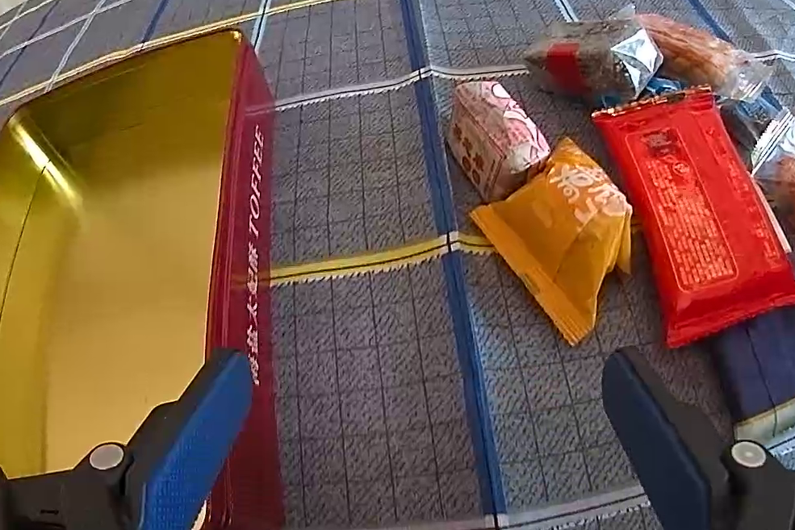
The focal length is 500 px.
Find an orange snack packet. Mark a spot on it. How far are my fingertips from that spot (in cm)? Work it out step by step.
Where the fingertips would meet: pixel (427, 347), depth ≈ 13.1 cm
Orange snack packet: pixel (558, 232), depth ≈ 17.5 cm
Ahead = object depth - fingertip depth = 17.5 - 13.1 = 4.4 cm
Right of the fingertips ≈ 4.8 cm
Down from the fingertips ≈ -2.9 cm
Total distance = √(ahead² + right² + down²) = √(4.4² + 4.8² + (-2.9)²) = 7.1 cm
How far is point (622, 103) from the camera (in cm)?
21.7
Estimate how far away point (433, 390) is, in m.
0.171
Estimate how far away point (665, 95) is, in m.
0.210
